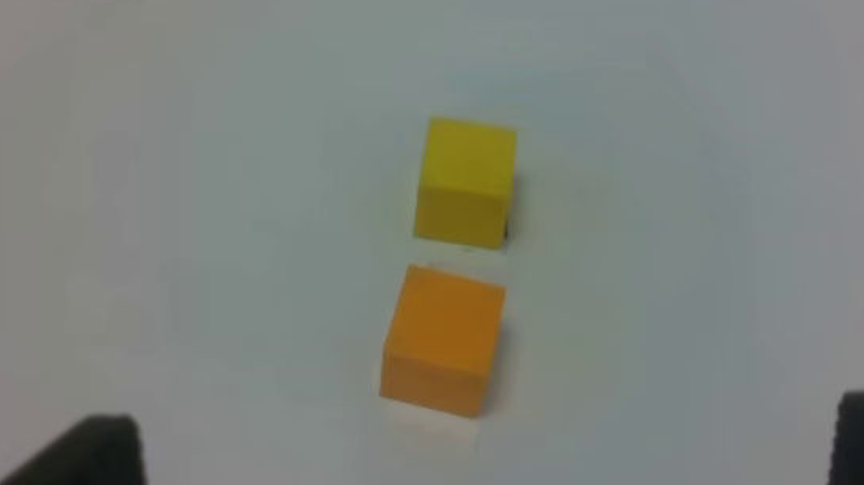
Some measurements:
Query: What forward advance puts the fingertips level with the yellow cube at pixel <466, 176>? Report lengths in metres.
Result: About 0.286 meters.
Query: The orange cube at pixel <446, 326>: still ahead of the fingertips after they advance 0.1 meters in the direction they face?
Result: Yes
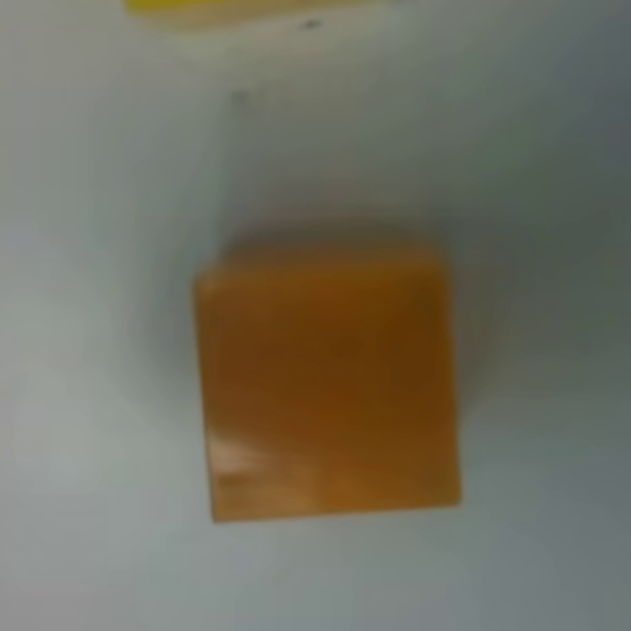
Query: What forward advance puts the fingertips level with the orange cube at pixel <325, 344>? Report lengths in metres.
Result: About 0.070 meters.
